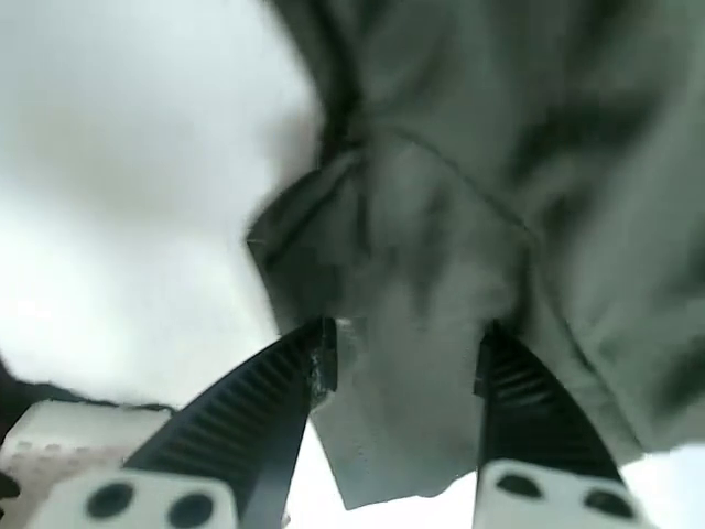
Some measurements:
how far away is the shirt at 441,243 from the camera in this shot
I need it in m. Approximately 0.136 meters.
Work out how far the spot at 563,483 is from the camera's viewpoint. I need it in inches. I'd estimate 3.0 inches.
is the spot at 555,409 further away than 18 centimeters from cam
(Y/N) N
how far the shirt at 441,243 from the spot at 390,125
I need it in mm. Estimated: 34 millimeters.
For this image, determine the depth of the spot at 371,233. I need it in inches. I'd estimate 5.4 inches.
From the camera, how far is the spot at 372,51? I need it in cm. Its depth is about 11.7 centimeters.
